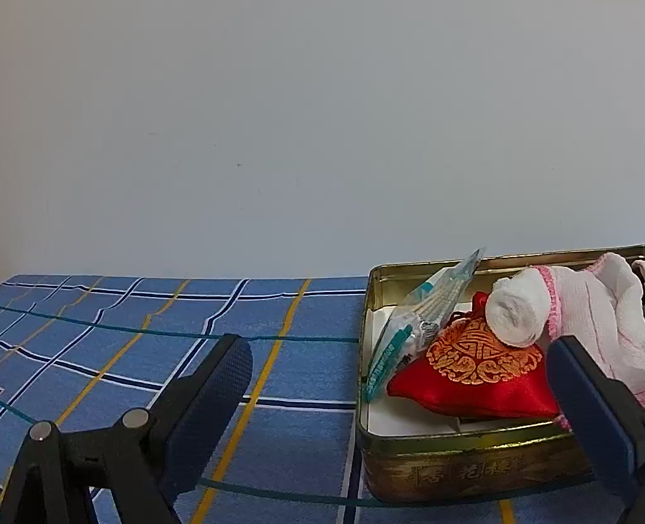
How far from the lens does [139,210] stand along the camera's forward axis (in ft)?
1.411

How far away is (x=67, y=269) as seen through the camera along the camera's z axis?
48.4 centimetres

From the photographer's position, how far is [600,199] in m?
0.340

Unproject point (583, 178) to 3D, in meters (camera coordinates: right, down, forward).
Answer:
(0.276, -0.087, 0.335)

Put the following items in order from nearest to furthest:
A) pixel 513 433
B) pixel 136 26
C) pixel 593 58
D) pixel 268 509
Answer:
pixel 513 433
pixel 268 509
pixel 593 58
pixel 136 26

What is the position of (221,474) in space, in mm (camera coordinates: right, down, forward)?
(-65, 124, 197)

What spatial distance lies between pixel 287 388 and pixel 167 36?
0.382 metres

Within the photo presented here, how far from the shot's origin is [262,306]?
0.380 m

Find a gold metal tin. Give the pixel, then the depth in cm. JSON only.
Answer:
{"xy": [456, 466], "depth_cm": 15.2}

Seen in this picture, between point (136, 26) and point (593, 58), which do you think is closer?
point (593, 58)

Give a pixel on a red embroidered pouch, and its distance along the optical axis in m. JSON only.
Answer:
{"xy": [475, 378], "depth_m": 0.180}

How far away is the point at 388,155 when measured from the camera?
0.364 meters

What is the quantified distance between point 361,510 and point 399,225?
28.4 cm

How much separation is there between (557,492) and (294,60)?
0.406m

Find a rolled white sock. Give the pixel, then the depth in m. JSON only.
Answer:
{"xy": [518, 309], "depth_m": 0.195}

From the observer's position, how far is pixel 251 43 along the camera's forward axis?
34.7cm

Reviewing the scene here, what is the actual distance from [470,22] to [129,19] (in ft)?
1.283

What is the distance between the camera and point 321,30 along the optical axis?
331 millimetres

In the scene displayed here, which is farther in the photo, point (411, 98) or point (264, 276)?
point (264, 276)

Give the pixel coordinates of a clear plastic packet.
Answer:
[425, 312]

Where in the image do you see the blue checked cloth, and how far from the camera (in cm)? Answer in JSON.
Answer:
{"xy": [81, 362], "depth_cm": 30.3}

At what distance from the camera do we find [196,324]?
1.180 ft
